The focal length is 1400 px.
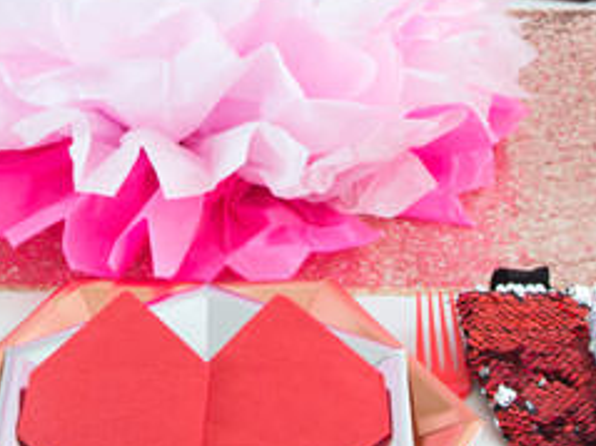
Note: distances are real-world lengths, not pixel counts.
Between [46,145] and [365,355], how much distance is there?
23cm

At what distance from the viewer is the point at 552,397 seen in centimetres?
63

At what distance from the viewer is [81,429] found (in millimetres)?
567

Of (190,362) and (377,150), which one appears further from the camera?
(377,150)

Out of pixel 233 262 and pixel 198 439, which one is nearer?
pixel 198 439

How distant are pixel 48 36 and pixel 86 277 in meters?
0.12

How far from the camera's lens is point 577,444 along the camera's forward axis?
605mm

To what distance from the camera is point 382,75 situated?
27.7 inches

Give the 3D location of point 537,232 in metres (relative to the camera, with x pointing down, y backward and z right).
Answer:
(0.01, -0.76, 0.13)

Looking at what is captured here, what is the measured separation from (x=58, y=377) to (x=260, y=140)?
6.6 inches

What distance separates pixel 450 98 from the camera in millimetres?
734

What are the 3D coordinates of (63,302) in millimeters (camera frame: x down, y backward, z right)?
(38, -660, -111)

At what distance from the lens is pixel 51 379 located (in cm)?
59

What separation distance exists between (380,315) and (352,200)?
0.23 feet

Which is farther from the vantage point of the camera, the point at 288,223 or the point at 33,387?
the point at 288,223

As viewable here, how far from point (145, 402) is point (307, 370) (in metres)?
0.07

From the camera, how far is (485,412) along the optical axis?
638 mm

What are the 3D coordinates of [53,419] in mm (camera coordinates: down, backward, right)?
(81, -573, -101)

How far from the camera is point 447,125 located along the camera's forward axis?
757 mm

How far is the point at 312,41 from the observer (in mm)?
691

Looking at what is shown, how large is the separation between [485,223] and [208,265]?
165mm
